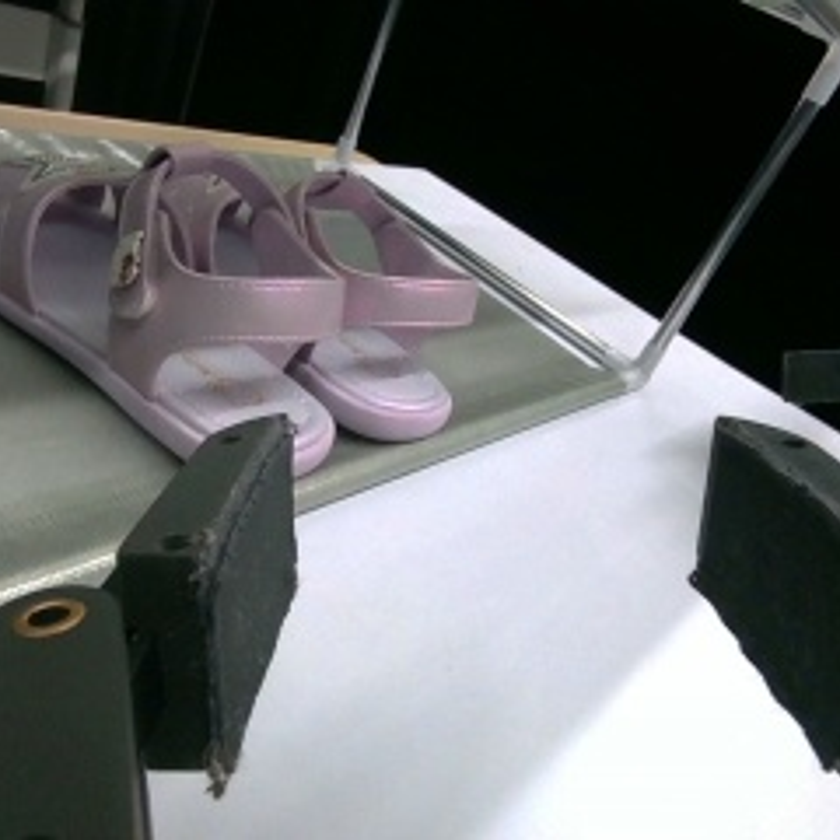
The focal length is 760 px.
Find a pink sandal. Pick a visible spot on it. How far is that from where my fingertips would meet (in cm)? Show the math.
Where the fingertips would meet: pixel (498, 471), depth ≈ 11.4 cm
Pink sandal: pixel (180, 292), depth ≈ 20.1 cm
Ahead = object depth - fingertip depth = 20.1 - 11.4 = 8.7 cm
Right of the fingertips ≈ -7.7 cm
Down from the fingertips ≈ -4.1 cm
Distance = sqrt(ahead^2 + right^2 + down^2) = sqrt(8.7^2 + (-7.7)^2 + (-4.1)^2) = 12.3 cm
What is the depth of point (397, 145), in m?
1.458
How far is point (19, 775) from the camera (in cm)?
5.0
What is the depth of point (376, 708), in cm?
18.8
